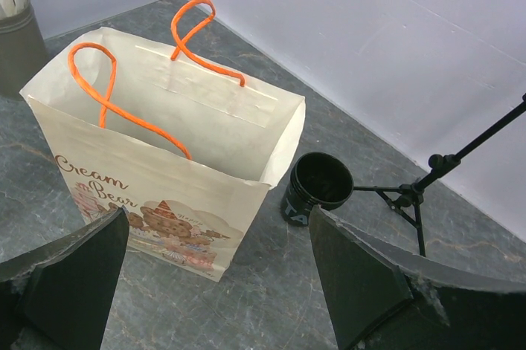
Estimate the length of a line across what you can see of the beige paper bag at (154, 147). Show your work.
Real span ~ 21.1 cm
Edges: (21, 94), (266, 192)
Span in the image = sqrt((266 - 21)**2 + (192 - 94)**2) = 264 px
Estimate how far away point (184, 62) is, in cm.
32.0
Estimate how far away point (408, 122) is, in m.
0.656
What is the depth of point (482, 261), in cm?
56.2
